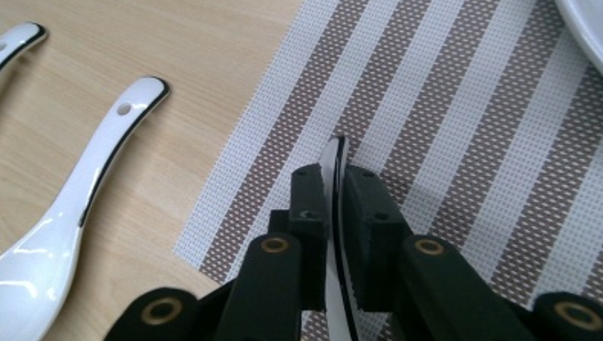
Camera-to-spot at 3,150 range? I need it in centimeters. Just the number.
16.2
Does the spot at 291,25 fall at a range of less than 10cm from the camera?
No
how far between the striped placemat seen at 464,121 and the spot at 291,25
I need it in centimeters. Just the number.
7.9
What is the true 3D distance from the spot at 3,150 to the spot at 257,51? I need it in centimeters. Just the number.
13.7
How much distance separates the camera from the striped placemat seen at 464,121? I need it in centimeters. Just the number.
11.6
